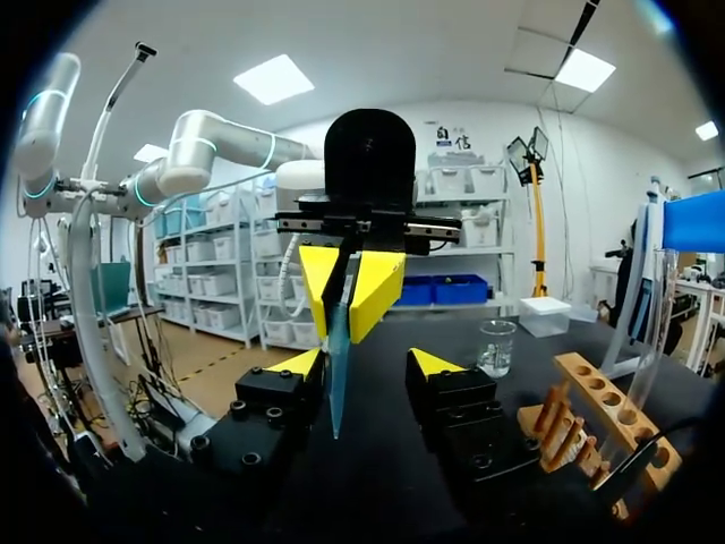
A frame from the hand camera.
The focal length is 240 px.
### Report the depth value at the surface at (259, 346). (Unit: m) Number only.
2.30

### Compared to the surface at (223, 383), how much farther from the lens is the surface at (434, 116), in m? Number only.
0.68

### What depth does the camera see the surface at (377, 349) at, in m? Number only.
0.49

